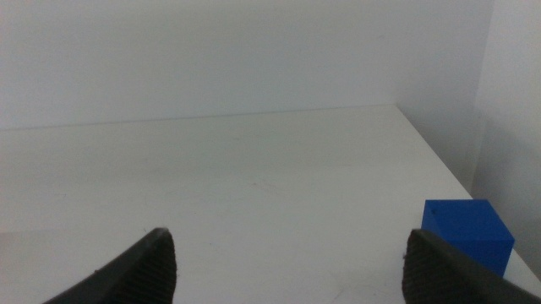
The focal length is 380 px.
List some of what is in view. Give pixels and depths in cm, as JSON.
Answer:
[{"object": "blue cube", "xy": [467, 234], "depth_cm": 28.0}]

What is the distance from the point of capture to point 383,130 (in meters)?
0.570

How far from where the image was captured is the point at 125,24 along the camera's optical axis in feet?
1.901

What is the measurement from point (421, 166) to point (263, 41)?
0.300 meters

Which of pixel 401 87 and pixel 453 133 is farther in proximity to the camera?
pixel 453 133

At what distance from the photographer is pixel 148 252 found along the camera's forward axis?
0.097 meters

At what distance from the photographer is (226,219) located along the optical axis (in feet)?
1.324

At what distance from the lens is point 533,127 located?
512 millimetres

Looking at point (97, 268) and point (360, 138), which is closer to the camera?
point (97, 268)

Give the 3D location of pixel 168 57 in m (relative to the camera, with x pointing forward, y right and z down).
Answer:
(0.604, -0.152, -0.153)

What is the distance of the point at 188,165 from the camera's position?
1.677ft

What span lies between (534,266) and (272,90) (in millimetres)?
456

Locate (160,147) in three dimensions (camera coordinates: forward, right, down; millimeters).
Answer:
(566, -155, -10)

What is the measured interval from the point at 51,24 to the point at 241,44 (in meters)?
0.286

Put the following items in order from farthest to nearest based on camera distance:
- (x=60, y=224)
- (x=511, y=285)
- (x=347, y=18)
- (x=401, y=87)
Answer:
(x=401, y=87) > (x=347, y=18) > (x=60, y=224) > (x=511, y=285)

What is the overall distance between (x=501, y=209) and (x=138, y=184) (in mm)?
544

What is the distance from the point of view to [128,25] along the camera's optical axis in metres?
0.581

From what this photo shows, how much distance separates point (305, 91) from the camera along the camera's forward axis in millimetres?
636
